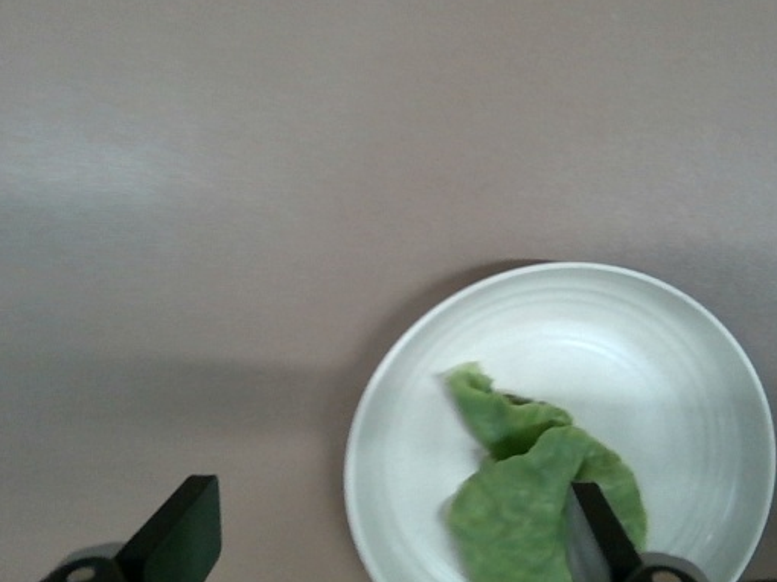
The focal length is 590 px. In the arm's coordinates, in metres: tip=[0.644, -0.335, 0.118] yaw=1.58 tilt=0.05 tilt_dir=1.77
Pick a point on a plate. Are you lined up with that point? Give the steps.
Plate: at (671, 372)
Going straight down, the gripper lands at: (397, 403)
Offset right in the image ≈ 0.131 m
Offset up in the image ≈ 0.010 m
Image right, in the arm's axes = (cos(yaw), sin(yaw)) = (cos(1.58), sin(1.58)) = (-0.009, 1.000)
Image up, in the arm's axes = (-sin(yaw), cos(yaw)) = (-1.000, -0.009)
Move = offset right × image right + offset up × image up = 0.131 × (-0.009, 1.000) + 0.010 × (-1.000, -0.009) = (-0.011, 0.131) m
Target = tip + move = (0.644, -0.335) + (-0.011, 0.131) = (0.633, -0.204) m
Distance to move = √((-0.011)² + 0.131²) = 0.131 m
Lined up (within 0.02 m)? 0.131 ≥ 0.02, so no
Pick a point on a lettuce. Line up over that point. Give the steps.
Lettuce: at (526, 498)
Going straight down, the gripper lands at: (397, 403)
Offset right in the image ≈ 0.059 m
Offset up in the image ≈ -0.044 m
Image right, in the arm's axes = (cos(yaw), sin(yaw)) = (cos(1.58), sin(1.58)) = (-0.009, 1.000)
Image up, in the arm's axes = (-sin(yaw), cos(yaw)) = (-1.000, -0.009)
Move = offset right × image right + offset up × image up = 0.059 × (-0.009, 1.000) + (-0.044) × (-1.000, -0.009) = (0.043, 0.059) m
Target = tip + move = (0.644, -0.335) + (0.043, 0.059) = (0.687, -0.276) m
Distance to move = √(0.043² + 0.059²) = 0.073 m
Lined up to begin with (within 0.02 m)? 0.073 ≥ 0.02, so no
